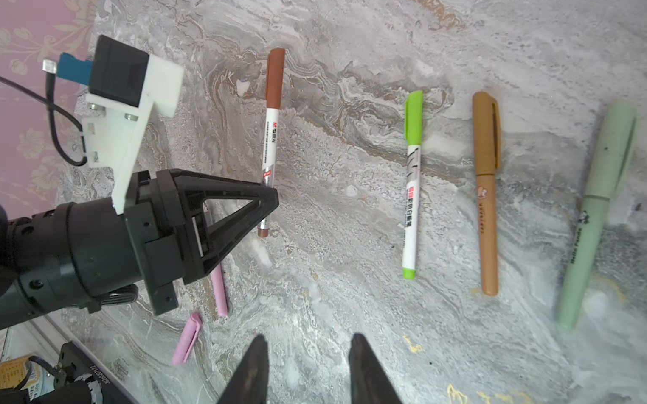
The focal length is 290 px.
Prompt: From this vantage point, how far off is the spot at pixel (x=527, y=297)? Answer in millimeters.
Response: Approximately 211 mm.

Prompt: Along the optical axis, what's the offset from the spot at pixel (x=567, y=238) to the spot at pixel (x=307, y=317)? Answer in millimeters.
Response: Approximately 71 mm.

Prompt: How far is the spot at pixel (x=467, y=268) from me, looking through this camera? Answer in millimeters.
Response: Approximately 226 mm.

